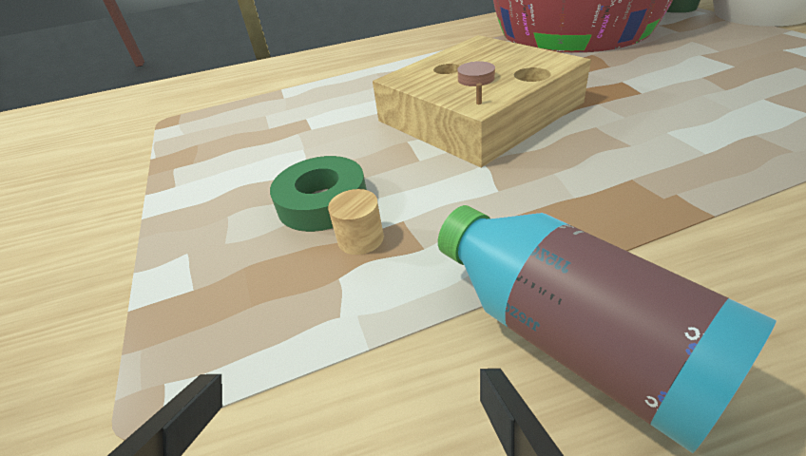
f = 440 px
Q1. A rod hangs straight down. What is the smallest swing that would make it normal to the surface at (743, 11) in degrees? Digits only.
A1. 69

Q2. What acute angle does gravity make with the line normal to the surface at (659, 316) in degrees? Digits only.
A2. 22

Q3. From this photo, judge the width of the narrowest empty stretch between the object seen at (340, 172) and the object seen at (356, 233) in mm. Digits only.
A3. 6

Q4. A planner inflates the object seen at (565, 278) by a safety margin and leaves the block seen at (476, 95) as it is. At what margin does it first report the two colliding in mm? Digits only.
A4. 95

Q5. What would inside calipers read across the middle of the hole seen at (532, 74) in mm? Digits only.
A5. 30

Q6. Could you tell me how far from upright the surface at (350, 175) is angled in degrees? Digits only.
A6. 90

